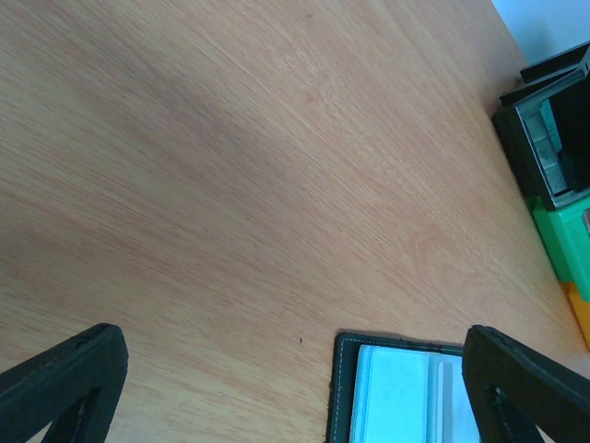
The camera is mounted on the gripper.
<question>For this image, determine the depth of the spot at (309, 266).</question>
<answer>Around 19.7 centimeters</answer>
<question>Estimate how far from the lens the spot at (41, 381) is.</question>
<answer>Around 6.5 centimeters</answer>
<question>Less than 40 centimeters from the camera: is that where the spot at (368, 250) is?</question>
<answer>Yes</answer>
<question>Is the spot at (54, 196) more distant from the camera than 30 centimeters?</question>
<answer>No</answer>
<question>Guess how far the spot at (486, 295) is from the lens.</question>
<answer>Around 31.4 centimeters</answer>
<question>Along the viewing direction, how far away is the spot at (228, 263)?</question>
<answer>Around 16.8 centimeters</answer>
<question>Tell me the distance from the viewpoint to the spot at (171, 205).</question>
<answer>Around 15.5 centimeters</answer>
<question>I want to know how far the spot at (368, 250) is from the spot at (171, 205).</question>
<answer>Around 12.7 centimeters</answer>
